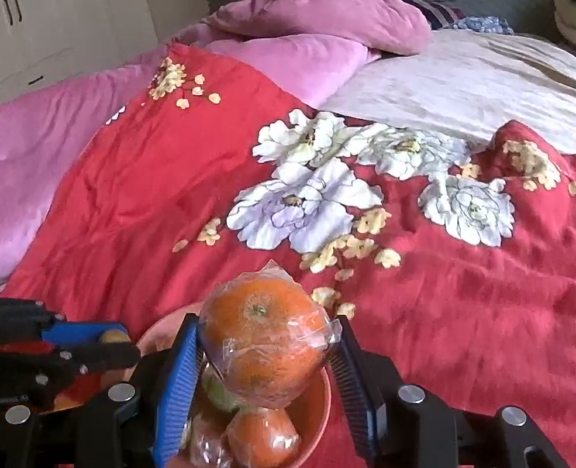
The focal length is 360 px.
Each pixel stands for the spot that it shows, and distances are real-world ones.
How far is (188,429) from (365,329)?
0.457 feet

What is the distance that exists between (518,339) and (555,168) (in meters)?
0.231

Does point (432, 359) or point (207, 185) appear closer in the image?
point (432, 359)

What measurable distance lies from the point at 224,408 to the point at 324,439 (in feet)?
0.210

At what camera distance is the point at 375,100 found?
63.1 cm

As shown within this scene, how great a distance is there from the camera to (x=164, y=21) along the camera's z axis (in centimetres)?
230.6

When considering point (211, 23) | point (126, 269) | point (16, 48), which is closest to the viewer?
point (126, 269)

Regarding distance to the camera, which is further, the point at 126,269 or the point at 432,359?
the point at 126,269

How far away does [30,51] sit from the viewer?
5.280 feet

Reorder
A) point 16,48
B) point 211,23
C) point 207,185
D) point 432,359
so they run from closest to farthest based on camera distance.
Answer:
point 432,359 < point 207,185 < point 211,23 < point 16,48

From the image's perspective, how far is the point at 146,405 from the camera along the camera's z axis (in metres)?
0.073

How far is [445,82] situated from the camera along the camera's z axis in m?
0.692

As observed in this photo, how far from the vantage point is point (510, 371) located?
0.189 meters

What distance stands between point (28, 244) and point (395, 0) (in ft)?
3.241

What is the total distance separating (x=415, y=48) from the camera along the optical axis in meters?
0.898

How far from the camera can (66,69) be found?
6.159 ft

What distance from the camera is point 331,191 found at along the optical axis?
1.239 ft

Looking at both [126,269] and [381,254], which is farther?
[126,269]

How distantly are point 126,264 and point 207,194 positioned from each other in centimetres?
13.6

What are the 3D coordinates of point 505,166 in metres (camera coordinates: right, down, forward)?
(0.256, -0.079, 0.361)

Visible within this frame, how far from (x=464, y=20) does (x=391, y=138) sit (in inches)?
53.32

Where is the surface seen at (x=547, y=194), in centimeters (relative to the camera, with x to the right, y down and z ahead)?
(27.5, -4.2, 30.6)

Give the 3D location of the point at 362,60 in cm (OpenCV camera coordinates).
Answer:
(19.2, -43.2, 81.2)
